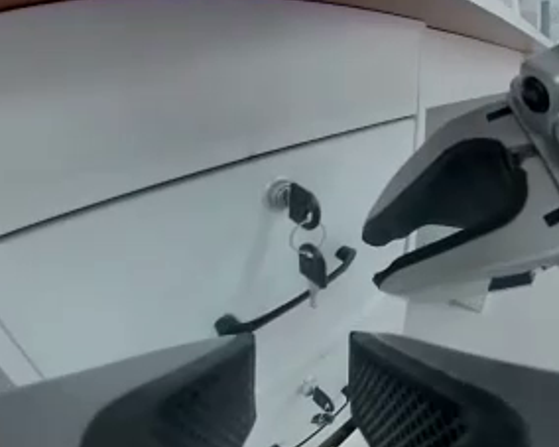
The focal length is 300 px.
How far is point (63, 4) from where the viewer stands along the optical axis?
0.254 ft

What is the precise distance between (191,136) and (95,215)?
53mm

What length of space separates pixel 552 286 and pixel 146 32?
1215 millimetres

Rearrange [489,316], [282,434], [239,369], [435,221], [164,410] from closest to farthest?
1. [164,410]
2. [239,369]
3. [435,221]
4. [282,434]
5. [489,316]

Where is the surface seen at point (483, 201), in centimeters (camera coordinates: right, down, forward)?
(11.7, -1.0, 14.7)

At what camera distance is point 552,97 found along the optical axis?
0.09 meters

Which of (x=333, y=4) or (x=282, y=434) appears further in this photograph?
(x=282, y=434)

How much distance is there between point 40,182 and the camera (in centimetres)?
9.7

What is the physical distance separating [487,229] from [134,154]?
157 mm

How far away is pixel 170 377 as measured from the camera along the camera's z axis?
72mm

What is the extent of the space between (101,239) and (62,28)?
8.5 centimetres

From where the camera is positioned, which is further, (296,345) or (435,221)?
(296,345)

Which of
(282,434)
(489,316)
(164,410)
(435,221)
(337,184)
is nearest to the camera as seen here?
(164,410)

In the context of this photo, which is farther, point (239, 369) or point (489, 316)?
point (489, 316)

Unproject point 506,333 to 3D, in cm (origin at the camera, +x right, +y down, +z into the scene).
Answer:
(64.6, 33.8, 70.2)

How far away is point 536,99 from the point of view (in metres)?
0.10

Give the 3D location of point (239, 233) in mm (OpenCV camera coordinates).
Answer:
(-22, 5, 161)

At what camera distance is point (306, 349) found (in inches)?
9.34

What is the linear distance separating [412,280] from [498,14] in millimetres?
201

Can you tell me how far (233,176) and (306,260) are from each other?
0.06 metres

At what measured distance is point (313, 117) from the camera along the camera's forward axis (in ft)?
0.53

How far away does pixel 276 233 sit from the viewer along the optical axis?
0.18 metres

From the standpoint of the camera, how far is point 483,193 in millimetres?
145
